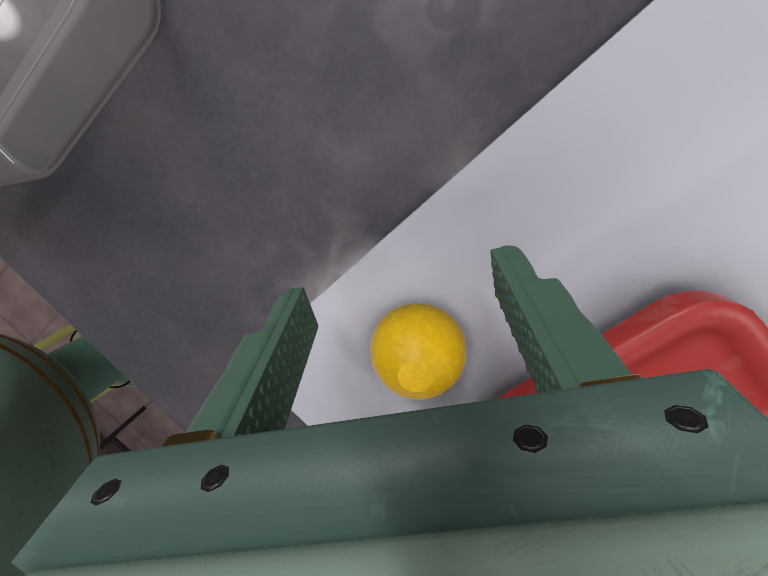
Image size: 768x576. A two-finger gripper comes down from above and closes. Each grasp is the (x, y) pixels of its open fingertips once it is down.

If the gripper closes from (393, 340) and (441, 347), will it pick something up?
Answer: No

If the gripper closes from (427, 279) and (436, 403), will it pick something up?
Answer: Yes

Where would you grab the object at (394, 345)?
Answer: [[353, 334], [483, 353]]

